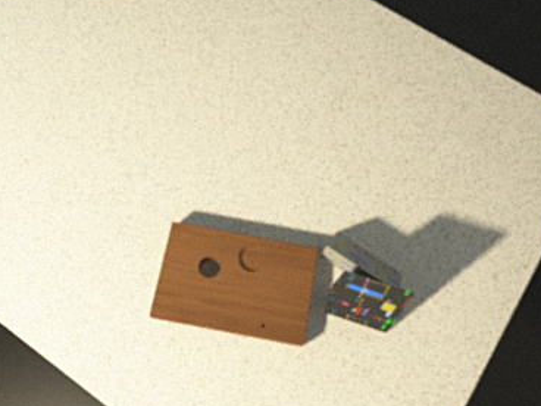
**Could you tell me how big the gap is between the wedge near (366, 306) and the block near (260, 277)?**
22 millimeters

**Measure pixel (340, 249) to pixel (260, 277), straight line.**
104 millimeters

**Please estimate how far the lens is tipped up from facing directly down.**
17 degrees

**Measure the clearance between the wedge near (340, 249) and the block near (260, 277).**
7 millimeters

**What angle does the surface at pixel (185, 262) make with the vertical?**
90 degrees

